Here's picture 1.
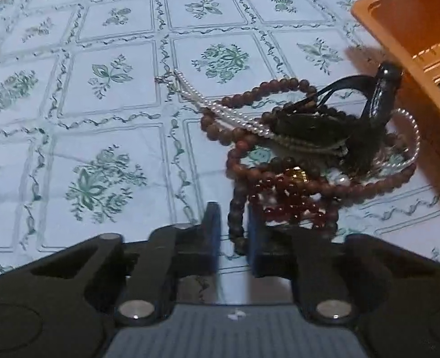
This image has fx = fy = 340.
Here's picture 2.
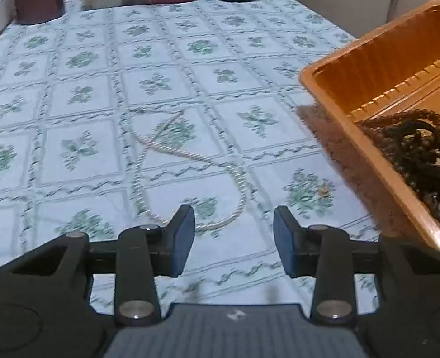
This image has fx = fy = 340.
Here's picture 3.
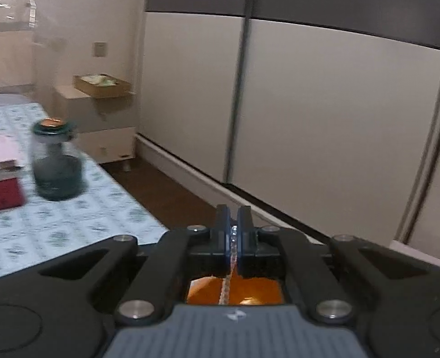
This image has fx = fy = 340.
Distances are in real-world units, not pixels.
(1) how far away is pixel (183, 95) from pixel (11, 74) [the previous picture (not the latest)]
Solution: 0.259 metres
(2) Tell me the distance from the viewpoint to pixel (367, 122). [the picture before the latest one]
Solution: 0.321 metres
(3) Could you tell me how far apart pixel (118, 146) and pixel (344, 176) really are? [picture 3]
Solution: 1.264 metres
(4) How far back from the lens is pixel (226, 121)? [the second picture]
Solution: 0.331 metres
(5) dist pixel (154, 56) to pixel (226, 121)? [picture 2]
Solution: 0.179 metres
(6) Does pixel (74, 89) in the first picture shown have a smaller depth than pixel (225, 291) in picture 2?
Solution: no
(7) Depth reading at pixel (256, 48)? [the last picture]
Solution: 1.388 metres
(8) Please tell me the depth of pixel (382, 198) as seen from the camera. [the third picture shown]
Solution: 1.139 metres
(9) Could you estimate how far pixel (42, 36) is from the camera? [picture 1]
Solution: 0.278 metres
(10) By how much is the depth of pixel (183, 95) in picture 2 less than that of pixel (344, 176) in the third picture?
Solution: 0.874 metres
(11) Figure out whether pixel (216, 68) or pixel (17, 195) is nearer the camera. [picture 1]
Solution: pixel (17, 195)
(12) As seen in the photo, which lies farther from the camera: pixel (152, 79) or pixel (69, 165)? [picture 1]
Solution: pixel (152, 79)
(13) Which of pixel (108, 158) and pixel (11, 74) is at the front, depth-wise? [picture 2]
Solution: pixel (108, 158)
